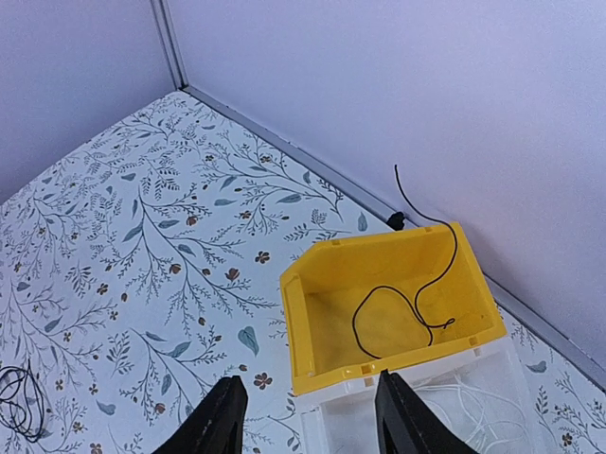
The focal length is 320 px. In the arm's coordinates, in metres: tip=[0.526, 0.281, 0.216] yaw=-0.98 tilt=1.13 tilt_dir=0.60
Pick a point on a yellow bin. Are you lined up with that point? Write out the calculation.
Yellow bin: pixel (325, 286)
Spot straight below the gripper: (316, 425)
Offset right in the picture ≈ 0.013 m
Offset up in the picture ≈ 0.139 m
Picture right, in the arm's axes = (cos(yaw), sin(yaw)) = (cos(-0.98), sin(-0.98)) = (0.557, -0.830)
Picture up, in the arm's axes = (-sin(yaw), cos(yaw)) = (0.830, 0.557)
Move = offset right × picture right + offset up × picture up = 0.013 × (0.557, -0.830) + 0.139 × (0.830, 0.557) = (0.123, 0.067) m
New position = tip + move = (0.526, 0.281) + (0.123, 0.067) = (0.649, 0.348) m
Distance to move = √(0.123² + 0.067²) = 0.140 m
Lined up (within 0.02 m)? 0.140 ≥ 0.02, so no
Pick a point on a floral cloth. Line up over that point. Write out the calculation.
Floral cloth: pixel (146, 250)
Spot straight below the gripper: (316, 425)
Offset right in the picture ≈ -0.214 m
Offset up in the picture ≈ 0.205 m
Picture right, in the arm's axes = (cos(yaw), sin(yaw)) = (cos(-0.98), sin(-0.98)) = (0.557, -0.830)
Picture up, in the arm's axes = (-sin(yaw), cos(yaw)) = (0.830, 0.557)
Move = offset right × picture right + offset up × picture up = -0.214 × (0.557, -0.830) + 0.205 × (0.830, 0.557) = (0.051, 0.292) m
New position = tip + move = (0.526, 0.281) + (0.051, 0.292) = (0.577, 0.573) m
Distance to move = √(0.051² + 0.292²) = 0.296 m
Lined up to begin with (within 0.02 m)? 0.296 ≥ 0.02, so no
